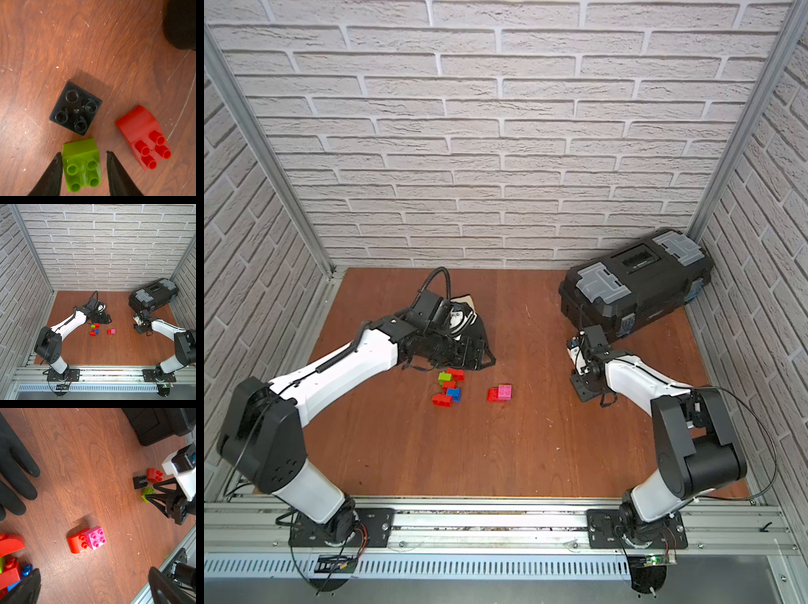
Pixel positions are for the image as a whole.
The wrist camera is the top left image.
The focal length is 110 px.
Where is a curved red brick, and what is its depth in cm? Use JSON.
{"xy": [143, 136], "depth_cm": 10.2}
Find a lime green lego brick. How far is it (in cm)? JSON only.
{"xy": [80, 162], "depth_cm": 9.0}
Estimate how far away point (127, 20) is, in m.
0.098
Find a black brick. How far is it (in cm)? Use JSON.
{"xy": [75, 108], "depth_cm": 8.6}
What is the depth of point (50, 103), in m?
0.101
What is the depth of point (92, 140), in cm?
10.6
